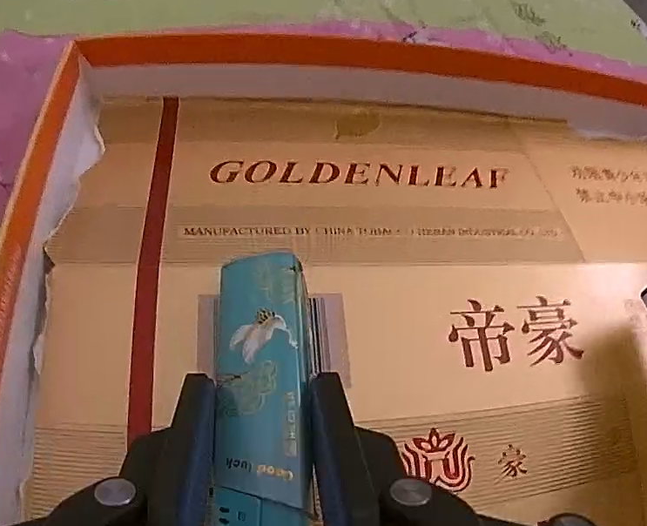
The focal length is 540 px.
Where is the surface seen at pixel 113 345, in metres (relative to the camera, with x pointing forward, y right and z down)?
(0.138, -0.057, 0.023)

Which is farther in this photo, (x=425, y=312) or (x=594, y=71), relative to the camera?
(x=594, y=71)

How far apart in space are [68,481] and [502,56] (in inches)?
8.61

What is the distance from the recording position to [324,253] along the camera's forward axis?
0.168 metres

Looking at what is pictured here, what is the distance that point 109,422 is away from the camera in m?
0.128

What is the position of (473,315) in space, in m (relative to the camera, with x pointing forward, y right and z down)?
(0.162, 0.047, 0.016)

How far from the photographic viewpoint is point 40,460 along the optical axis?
0.119 metres

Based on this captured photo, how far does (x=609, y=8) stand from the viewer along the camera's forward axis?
0.353 meters

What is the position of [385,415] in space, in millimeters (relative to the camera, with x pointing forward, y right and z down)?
(141, 17, 41)

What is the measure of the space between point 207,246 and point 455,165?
10.3cm

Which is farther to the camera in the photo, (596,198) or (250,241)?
(596,198)

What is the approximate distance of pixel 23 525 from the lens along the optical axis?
0.214ft

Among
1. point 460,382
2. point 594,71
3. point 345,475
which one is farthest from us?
point 594,71

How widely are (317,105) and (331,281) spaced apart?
0.086m

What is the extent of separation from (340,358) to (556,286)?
0.082 meters

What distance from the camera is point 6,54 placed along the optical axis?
21.7 centimetres

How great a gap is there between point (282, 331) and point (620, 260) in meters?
0.142

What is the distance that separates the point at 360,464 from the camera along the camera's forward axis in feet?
0.277

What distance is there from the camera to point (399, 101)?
21.7 cm

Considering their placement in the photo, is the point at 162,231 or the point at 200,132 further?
the point at 200,132

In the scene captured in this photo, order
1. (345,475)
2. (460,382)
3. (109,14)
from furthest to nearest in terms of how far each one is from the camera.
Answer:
(109,14) > (460,382) > (345,475)

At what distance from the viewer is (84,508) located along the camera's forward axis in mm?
67

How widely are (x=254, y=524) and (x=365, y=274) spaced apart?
3.41 inches
